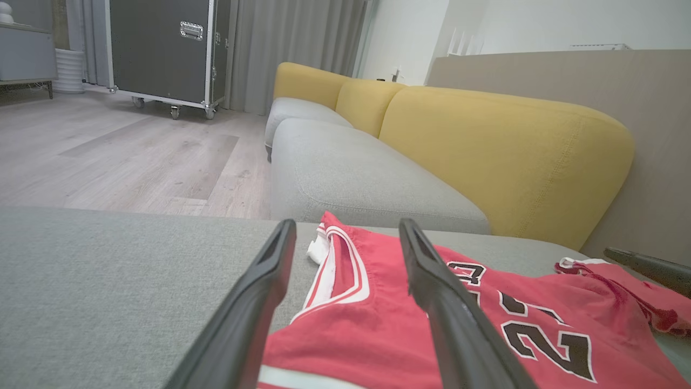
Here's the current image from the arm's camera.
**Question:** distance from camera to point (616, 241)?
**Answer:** About 72.5 centimetres.

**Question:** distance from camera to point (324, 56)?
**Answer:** About 314.0 centimetres.

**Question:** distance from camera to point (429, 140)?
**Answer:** About 112.0 centimetres.

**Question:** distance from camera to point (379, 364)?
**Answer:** About 17.1 centimetres.

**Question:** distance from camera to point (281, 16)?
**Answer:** About 285.1 centimetres.

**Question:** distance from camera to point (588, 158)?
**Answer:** About 62.7 centimetres.

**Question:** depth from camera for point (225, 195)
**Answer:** About 116.5 centimetres.

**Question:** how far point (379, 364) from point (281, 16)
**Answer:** About 354.5 centimetres.

